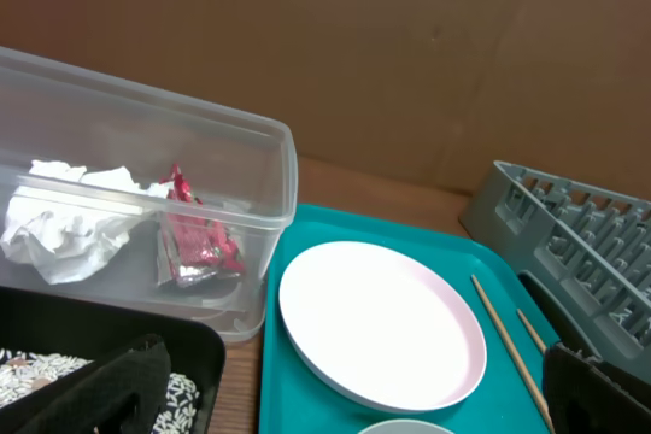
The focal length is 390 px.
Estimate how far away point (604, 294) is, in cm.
38.3
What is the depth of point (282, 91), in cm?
55.9
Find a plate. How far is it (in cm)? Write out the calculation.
Location: (382, 324)
Edge pixels: (287, 269), (474, 388)
Size in pixels = √((474 - 287)² + (388 - 269)²) = 222 px
True size ≈ 18.0 cm
Depth = focal length × true size / size in pixels = 390 × 18.0 / 222 = 31.6 cm
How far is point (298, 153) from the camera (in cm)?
61.2
